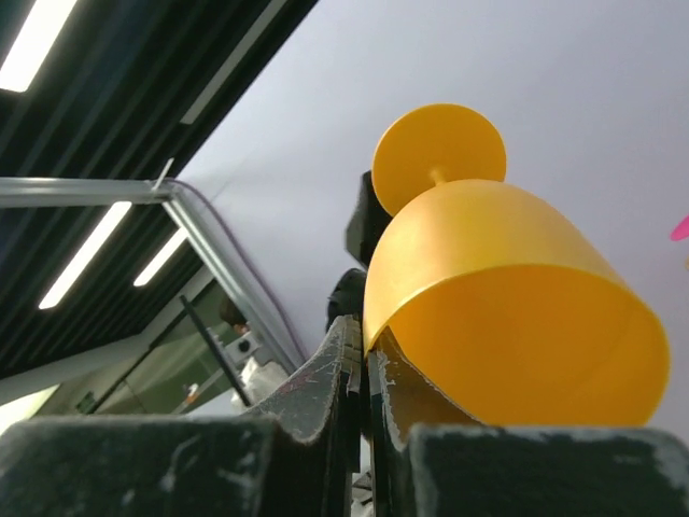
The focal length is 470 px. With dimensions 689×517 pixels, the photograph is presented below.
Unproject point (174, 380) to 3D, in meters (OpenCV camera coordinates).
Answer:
(-1.427, 1.034, 4.025)

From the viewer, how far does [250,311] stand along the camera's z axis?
0.872m

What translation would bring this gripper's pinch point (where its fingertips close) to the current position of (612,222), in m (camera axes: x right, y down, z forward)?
(0.359, -0.071, 0.461)

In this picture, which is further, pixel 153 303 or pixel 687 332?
pixel 153 303

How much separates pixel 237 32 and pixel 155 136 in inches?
27.54

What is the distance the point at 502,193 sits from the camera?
134 millimetres

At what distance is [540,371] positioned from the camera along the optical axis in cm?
14.8

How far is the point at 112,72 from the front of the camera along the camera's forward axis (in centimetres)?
210.9

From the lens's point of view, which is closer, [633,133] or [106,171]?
[633,133]

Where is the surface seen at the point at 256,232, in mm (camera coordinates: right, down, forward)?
(-161, -49, 879)

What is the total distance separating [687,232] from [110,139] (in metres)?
2.543

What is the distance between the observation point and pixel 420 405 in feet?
0.257

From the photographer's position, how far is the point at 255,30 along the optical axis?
2399 millimetres

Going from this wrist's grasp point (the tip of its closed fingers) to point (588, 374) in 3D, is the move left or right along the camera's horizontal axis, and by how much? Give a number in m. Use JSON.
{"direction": "right", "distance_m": 0.068}

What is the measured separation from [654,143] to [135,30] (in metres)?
2.091

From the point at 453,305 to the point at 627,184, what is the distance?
0.563 m

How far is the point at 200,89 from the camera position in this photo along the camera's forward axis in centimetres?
249.8

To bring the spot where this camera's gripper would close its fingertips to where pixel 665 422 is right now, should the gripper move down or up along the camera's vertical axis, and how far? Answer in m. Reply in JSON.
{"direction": "down", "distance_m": 0.207}

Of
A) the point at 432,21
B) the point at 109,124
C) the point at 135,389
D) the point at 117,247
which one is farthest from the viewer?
the point at 135,389

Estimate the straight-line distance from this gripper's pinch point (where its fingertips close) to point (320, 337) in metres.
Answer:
0.710

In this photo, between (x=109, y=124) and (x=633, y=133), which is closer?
(x=633, y=133)

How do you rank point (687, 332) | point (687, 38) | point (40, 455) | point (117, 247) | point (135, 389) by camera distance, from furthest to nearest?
point (135, 389) → point (117, 247) → point (687, 332) → point (687, 38) → point (40, 455)

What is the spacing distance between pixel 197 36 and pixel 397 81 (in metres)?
1.856

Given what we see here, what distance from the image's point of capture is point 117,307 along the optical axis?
3.792 metres

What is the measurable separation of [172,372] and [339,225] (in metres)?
3.712

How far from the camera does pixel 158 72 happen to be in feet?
7.401

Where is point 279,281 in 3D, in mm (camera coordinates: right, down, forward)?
(-119, 43, 872)
